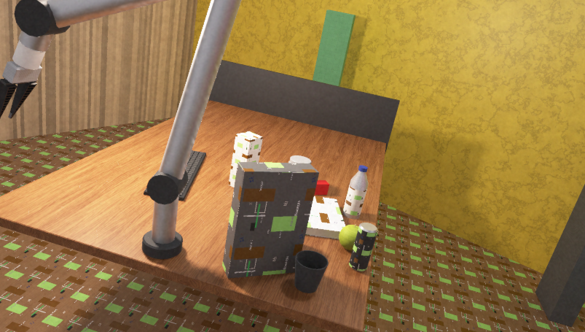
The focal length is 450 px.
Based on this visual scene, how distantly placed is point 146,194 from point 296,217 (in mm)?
580

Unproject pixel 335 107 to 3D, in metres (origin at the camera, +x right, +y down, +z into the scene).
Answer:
(0.245, -0.332, 2.545)

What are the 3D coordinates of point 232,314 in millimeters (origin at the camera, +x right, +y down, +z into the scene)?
(-310, 758, 2292)

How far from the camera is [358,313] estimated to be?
1101 millimetres

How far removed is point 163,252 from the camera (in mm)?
1144

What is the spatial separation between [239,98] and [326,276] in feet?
5.416

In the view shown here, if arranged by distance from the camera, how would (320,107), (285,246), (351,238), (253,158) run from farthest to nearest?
(320,107), (253,158), (351,238), (285,246)

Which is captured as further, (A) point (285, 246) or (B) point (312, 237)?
(B) point (312, 237)

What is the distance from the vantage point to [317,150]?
2.196 meters

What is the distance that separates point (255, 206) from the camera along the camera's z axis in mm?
1074

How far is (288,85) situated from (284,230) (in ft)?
5.118

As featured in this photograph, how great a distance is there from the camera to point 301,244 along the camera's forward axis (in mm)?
1178

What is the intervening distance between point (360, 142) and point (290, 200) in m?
1.424

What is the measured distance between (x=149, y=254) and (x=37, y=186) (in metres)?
0.509

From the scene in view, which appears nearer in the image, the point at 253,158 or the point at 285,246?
the point at 285,246

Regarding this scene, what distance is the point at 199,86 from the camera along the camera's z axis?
3.298 feet

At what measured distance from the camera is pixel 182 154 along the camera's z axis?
107.0cm

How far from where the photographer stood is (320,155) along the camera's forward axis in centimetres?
214.5

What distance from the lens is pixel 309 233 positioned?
141.0 centimetres

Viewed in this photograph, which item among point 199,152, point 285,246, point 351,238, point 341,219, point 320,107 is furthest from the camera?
point 320,107

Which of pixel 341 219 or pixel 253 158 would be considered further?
pixel 253 158

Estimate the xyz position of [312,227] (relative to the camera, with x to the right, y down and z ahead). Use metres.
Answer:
(0.064, 0.192, 1.405)

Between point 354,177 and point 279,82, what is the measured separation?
1190 mm
